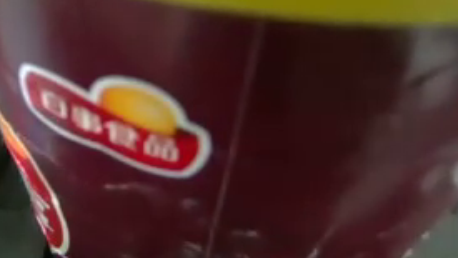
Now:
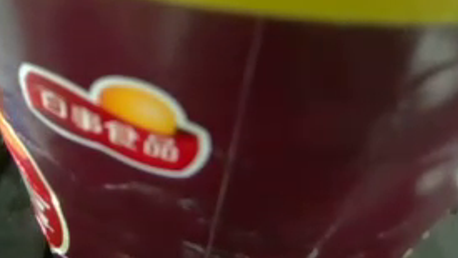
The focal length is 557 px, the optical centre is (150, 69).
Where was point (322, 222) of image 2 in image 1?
on the gripper
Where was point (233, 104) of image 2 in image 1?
on the gripper
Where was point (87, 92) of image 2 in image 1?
on the gripper
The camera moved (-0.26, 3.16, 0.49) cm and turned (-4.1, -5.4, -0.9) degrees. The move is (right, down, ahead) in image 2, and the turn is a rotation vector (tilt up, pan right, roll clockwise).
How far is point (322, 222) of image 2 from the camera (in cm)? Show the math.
In image 1: it moves with the camera, so can't triangulate
Depth ≈ 5.5 cm
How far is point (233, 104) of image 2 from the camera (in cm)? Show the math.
In image 1: it moves with the camera, so can't triangulate
Depth ≈ 4.3 cm
